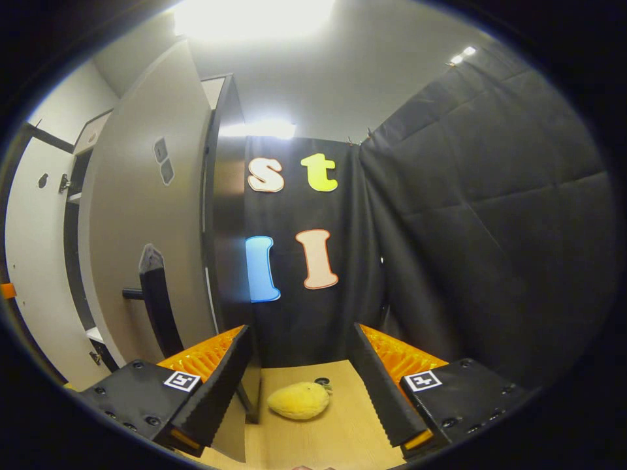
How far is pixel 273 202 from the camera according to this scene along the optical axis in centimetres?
97.1

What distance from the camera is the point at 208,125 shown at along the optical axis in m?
0.300

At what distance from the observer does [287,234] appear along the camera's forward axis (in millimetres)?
954

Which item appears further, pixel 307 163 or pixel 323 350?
pixel 307 163

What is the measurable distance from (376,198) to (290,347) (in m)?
0.931

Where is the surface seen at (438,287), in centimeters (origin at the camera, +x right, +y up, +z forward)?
(46.5, -21.5, 65.3)

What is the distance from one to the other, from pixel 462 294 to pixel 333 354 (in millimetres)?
692

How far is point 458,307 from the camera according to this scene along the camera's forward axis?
0.545 metres

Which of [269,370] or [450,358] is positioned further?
[269,370]

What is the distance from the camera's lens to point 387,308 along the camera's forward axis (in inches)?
37.54

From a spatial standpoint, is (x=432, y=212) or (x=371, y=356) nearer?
(x=371, y=356)

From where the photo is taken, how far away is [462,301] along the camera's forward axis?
1.753ft

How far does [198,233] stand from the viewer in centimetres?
28.8

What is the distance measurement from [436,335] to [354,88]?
2.477 m

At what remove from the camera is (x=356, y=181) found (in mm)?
1171

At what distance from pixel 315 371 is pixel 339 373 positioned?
0.107 meters

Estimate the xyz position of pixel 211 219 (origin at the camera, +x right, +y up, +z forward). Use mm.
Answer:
(-159, 28, 301)
